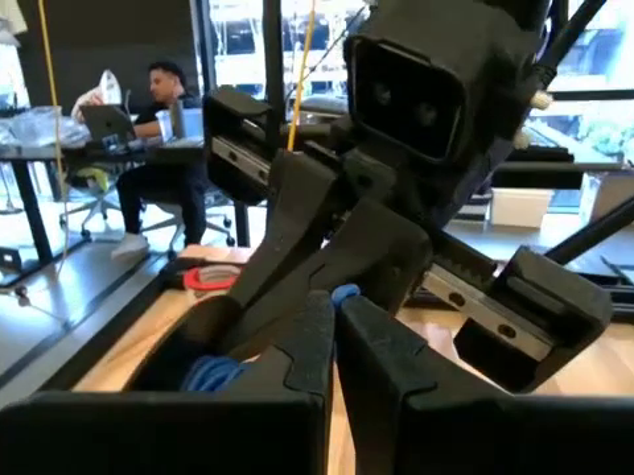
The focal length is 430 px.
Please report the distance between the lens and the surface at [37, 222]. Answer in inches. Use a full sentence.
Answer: The surface at [37, 222] sits 107.2in from the camera.
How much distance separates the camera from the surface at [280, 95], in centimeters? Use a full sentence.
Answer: From the lens, the surface at [280, 95] is about 108.4cm away.
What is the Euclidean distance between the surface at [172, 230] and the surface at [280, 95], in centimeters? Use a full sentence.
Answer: Between the surface at [172, 230] and the surface at [280, 95], the distance is 239.6cm.
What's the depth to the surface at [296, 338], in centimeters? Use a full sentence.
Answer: Seen from the camera, the surface at [296, 338] lies at a depth of 7.7cm.
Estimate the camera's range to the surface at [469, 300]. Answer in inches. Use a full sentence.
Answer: From the viewpoint of this photo, the surface at [469, 300] is 6.6in away.
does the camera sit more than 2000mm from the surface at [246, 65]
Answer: Yes.
